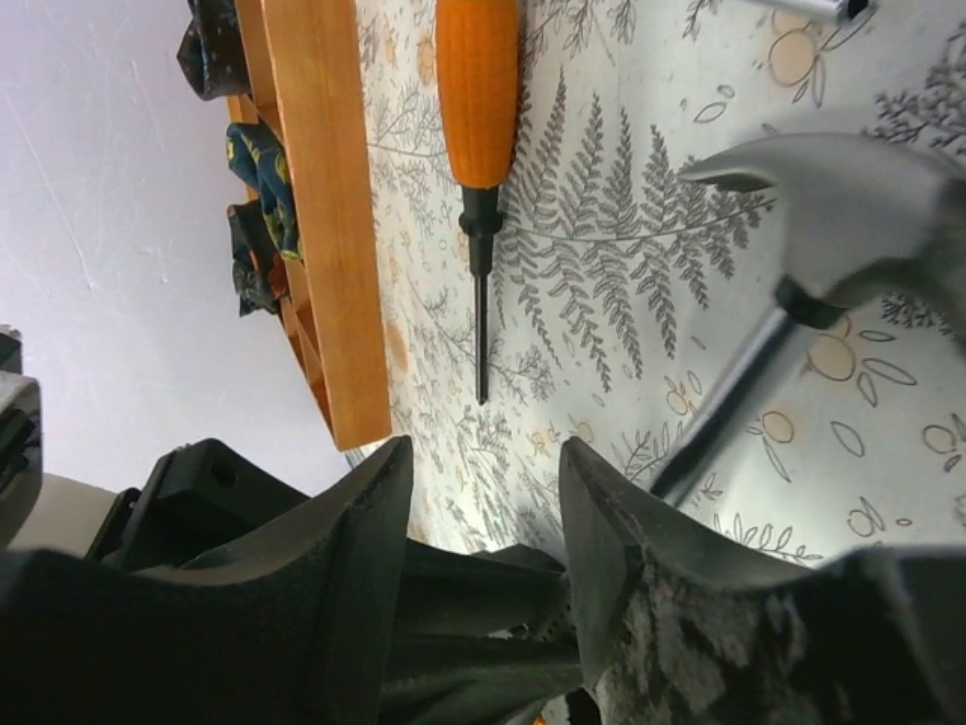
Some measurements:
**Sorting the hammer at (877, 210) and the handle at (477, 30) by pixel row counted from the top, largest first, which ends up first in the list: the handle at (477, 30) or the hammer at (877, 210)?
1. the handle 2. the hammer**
2. the hammer

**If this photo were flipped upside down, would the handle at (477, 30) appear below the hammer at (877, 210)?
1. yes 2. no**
1. yes

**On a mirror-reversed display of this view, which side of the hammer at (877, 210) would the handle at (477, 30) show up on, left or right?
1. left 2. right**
2. right

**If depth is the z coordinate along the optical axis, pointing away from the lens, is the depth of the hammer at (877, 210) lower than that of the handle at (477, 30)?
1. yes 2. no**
1. yes

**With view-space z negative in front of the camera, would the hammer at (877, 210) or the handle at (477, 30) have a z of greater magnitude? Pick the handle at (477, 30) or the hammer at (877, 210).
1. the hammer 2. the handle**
2. the handle

